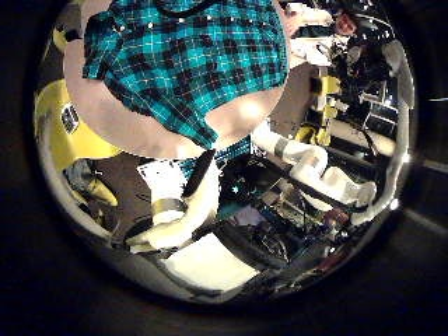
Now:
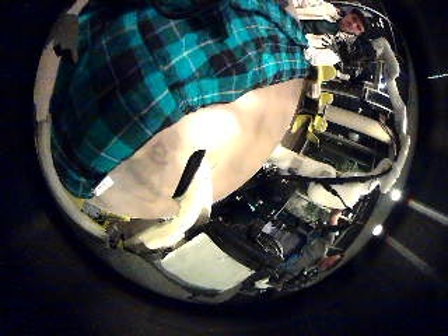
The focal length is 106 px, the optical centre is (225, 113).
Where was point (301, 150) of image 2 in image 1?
hidden
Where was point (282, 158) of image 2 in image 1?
[267, 140]
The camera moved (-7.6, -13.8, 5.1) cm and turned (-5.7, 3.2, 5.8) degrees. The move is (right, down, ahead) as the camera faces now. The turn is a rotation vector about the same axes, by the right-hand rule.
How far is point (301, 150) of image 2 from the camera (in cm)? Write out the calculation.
Match in image 1: hidden, so can't triangulate
Estimated depth ≈ 315.9 cm
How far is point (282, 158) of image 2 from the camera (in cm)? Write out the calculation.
Match in image 1: (267, 140)
Lens distortion: too large to triangulate
Estimated depth ≈ 39.5 cm
